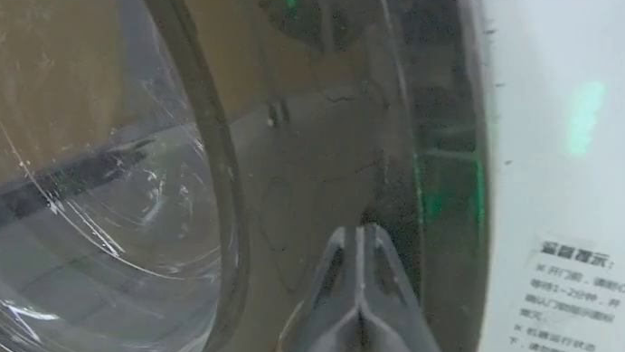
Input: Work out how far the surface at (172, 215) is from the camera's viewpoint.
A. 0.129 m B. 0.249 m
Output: B.
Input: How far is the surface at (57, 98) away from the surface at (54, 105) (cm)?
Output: 0.6 cm
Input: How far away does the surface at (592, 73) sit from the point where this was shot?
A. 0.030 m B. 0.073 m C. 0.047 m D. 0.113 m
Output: D.
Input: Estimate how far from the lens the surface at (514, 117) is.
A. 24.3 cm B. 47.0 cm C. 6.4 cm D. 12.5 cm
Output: D.
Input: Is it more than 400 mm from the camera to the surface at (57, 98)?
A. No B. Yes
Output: A.
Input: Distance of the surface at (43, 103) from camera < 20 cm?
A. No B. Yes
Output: A.
